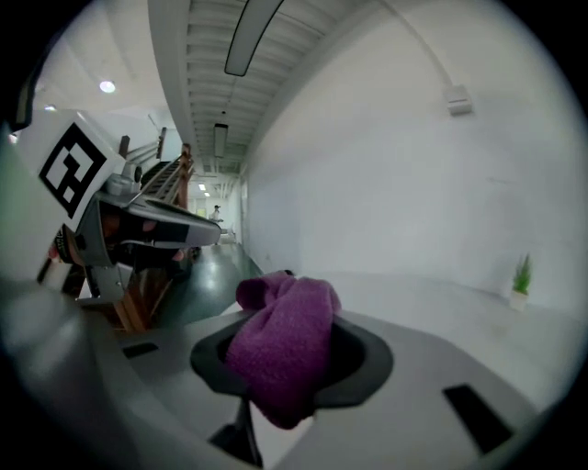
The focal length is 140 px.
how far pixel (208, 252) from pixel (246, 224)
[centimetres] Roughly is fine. approximately 128 cm
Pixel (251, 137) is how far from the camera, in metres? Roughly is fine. approximately 2.36 m
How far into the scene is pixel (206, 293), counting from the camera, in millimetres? approximately 1523 mm
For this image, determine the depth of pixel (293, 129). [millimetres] approximately 1014 mm
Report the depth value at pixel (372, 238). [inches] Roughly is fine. approximately 21 in
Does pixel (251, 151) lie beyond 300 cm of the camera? no
